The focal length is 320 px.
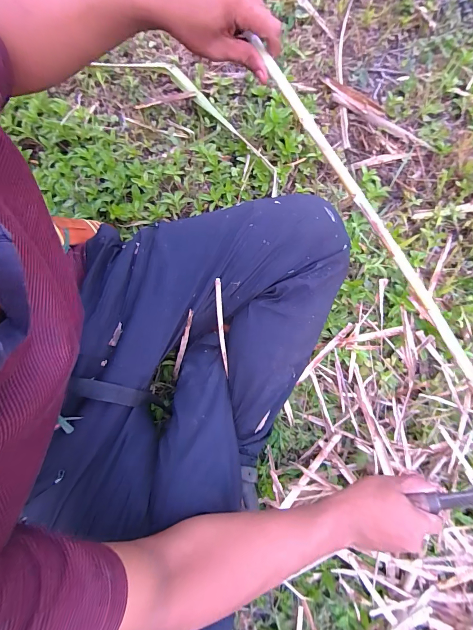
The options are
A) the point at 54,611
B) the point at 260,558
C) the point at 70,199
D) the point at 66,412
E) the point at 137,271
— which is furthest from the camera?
the point at 70,199

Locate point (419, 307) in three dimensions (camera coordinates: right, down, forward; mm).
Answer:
(312, -13, 540)

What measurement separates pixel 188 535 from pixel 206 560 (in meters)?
0.033

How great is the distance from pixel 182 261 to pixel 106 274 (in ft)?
0.366

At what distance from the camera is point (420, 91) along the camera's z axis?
637 mm

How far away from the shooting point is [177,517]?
37.1 centimetres

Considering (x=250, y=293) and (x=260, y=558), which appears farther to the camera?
(x=250, y=293)

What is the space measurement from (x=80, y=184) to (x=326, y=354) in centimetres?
56.2

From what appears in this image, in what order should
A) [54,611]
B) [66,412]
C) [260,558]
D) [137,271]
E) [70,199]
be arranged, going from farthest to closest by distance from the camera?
1. [70,199]
2. [137,271]
3. [66,412]
4. [260,558]
5. [54,611]

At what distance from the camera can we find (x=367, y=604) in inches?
18.71

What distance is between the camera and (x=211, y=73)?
67.2 cm

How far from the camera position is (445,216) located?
60.0cm

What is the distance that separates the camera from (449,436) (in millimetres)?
522

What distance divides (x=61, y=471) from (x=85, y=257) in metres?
0.290

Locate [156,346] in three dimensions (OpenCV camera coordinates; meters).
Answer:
(-0.113, 0.045, 0.444)

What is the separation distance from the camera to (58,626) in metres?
0.212

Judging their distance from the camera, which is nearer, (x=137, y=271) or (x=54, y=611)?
(x=54, y=611)

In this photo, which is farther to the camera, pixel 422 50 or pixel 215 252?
pixel 422 50

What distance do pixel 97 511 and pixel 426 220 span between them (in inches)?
27.54

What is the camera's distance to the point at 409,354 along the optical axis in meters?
0.558

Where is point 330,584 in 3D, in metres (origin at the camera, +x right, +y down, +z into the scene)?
(0.145, 0.418, 0.489)

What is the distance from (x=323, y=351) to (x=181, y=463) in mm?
297

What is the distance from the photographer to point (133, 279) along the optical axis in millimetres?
460
